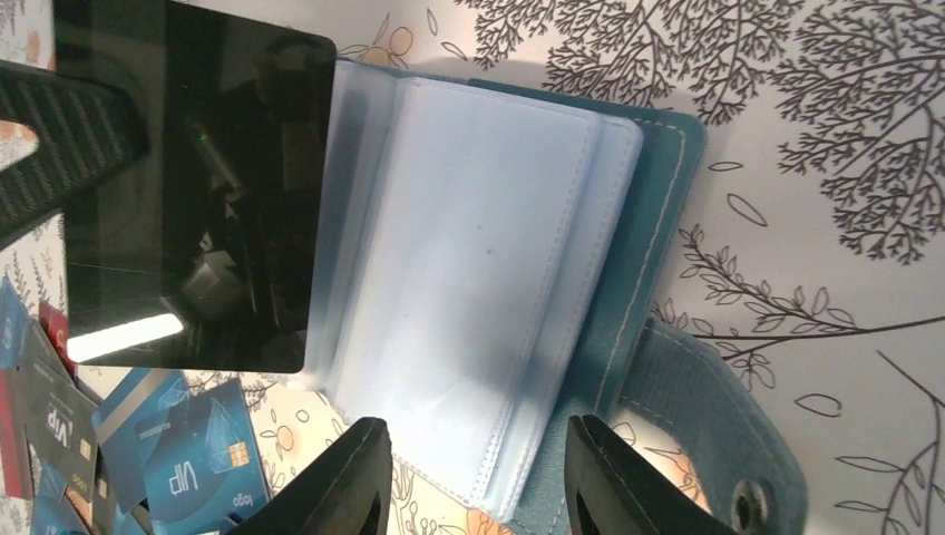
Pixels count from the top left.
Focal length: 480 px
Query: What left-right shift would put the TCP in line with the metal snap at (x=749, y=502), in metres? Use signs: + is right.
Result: 0.046
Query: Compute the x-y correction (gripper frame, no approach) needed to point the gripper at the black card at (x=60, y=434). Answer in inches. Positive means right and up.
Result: [-9.4, -5.0]
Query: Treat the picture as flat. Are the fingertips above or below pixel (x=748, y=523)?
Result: above
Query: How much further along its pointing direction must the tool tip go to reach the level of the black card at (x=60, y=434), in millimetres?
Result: 125
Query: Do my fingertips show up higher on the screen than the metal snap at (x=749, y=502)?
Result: yes
